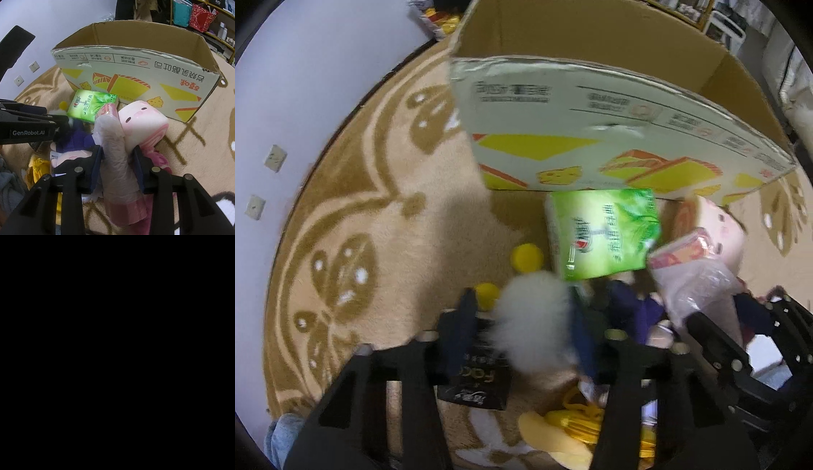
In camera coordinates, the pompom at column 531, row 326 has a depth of 9.8 cm.
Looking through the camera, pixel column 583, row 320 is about 8.2 cm away.
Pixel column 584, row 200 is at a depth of 12.7 cm.
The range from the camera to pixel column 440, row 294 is 13.8 cm.
